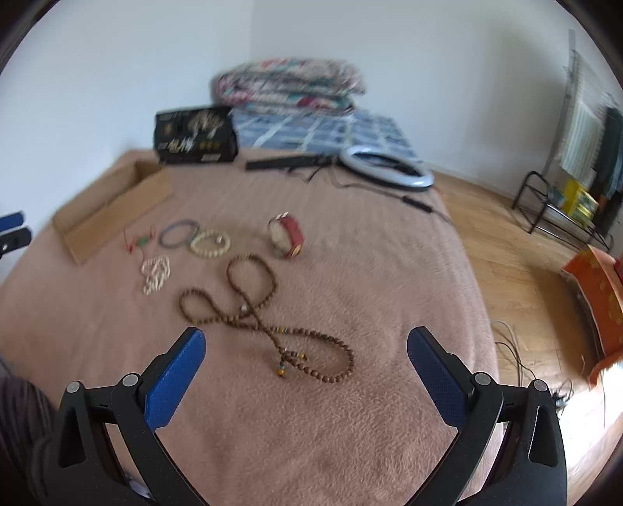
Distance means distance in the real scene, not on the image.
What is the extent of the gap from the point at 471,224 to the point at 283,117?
1105 mm

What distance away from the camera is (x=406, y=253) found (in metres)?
0.35

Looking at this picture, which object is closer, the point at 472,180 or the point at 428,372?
the point at 428,372

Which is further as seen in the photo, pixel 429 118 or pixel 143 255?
pixel 429 118

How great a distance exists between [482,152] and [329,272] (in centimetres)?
181.1

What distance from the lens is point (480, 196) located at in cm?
133.2

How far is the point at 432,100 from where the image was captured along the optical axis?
46.30 inches

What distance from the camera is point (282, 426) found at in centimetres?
17.6

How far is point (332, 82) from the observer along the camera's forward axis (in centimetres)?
88.9

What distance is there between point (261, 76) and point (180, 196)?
2.971ft

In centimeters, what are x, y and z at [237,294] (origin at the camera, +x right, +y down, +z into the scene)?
(-8.2, 4.3, 27.6)

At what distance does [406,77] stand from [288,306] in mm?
1628

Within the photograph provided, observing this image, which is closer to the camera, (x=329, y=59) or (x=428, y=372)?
(x=428, y=372)

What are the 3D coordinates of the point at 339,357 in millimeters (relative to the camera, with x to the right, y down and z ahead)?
(34, 100, 229)

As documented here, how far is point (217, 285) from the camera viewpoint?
28.3cm

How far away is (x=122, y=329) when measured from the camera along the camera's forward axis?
22.1 cm

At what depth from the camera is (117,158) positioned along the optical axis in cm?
57.5
